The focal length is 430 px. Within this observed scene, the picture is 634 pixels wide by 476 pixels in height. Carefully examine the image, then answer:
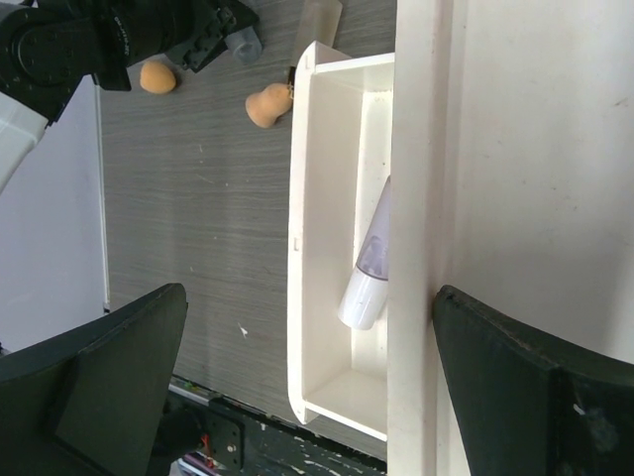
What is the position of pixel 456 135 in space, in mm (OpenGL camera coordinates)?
(46, 34, -142)

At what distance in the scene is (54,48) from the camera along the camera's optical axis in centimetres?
28.8

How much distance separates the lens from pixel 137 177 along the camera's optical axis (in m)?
0.65

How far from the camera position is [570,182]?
4.94 inches

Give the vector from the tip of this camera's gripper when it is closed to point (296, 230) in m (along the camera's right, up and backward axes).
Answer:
(-0.010, 0.025, -0.152)

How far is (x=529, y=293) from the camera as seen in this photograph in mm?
134

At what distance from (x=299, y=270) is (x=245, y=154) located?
260 millimetres

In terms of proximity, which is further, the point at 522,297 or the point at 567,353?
the point at 522,297

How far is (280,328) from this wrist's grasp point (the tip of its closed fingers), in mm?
377

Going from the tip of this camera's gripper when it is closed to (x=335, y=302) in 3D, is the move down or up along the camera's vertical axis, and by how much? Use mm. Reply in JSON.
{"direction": "down", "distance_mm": 32}

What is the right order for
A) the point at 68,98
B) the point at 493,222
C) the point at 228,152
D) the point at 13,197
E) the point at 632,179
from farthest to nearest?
the point at 13,197 → the point at 228,152 → the point at 68,98 → the point at 493,222 → the point at 632,179

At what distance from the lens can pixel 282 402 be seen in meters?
0.52

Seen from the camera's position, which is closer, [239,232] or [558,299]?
[558,299]

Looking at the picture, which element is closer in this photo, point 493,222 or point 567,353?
point 567,353

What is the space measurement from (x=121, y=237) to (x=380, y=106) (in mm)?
524

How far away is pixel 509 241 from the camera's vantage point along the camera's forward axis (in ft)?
0.45

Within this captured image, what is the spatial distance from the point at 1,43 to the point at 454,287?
30.5 centimetres

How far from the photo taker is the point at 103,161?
0.70 meters

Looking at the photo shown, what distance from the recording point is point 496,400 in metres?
0.10

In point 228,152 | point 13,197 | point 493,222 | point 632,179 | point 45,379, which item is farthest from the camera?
point 13,197

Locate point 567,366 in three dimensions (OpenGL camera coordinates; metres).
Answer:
(0.045, -0.023, -0.077)

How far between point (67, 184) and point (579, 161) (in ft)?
2.66

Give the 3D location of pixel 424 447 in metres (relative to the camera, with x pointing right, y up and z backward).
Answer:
(0.039, -0.075, -0.152)

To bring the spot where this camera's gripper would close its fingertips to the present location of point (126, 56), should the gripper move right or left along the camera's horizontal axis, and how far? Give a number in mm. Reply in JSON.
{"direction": "left", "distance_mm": 145}

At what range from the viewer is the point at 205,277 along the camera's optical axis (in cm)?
58.2

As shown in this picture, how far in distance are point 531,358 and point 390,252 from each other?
0.242 feet

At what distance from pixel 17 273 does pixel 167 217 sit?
0.975 ft
